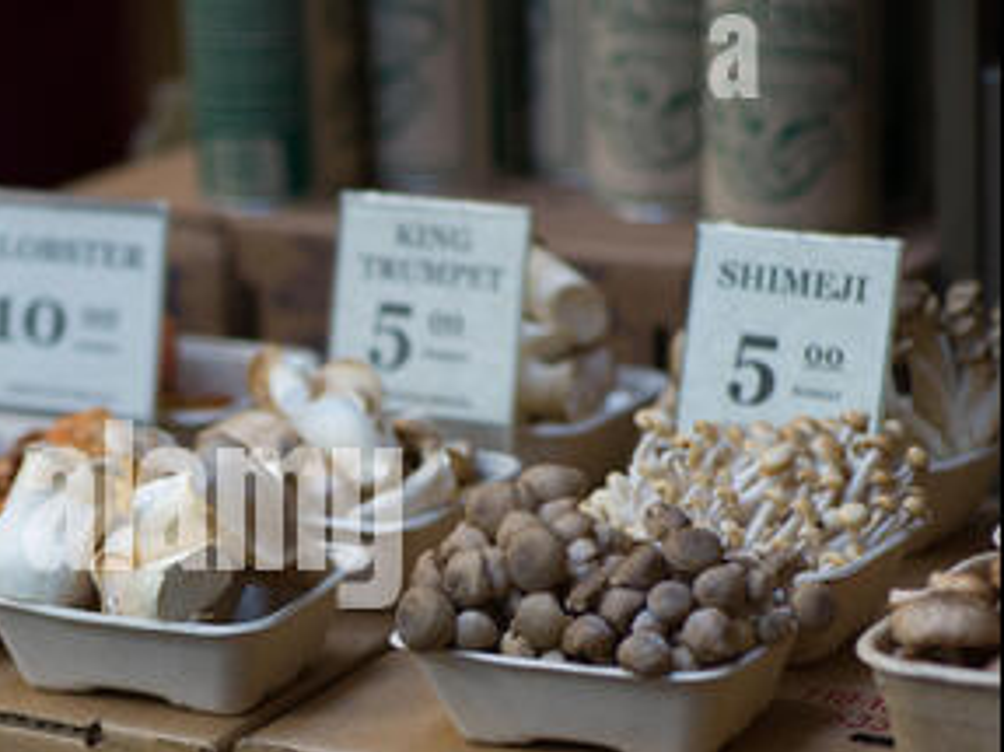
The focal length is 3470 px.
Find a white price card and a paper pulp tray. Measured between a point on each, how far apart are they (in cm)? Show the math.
White price card: pixel (435, 302), depth ≈ 149.8 cm
Paper pulp tray: pixel (603, 701), depth ≈ 126.5 cm
Gap in the image plane ≈ 16.9 cm
Depth gap = 149.8 − 126.5 = 23.3 cm
Total distance = √(gap in the image plane² + depth gap²) = √(16.9² + 23.3²) = 28.8 cm
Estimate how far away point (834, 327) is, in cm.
138.7
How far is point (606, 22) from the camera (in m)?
1.672
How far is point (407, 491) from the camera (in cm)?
141.2
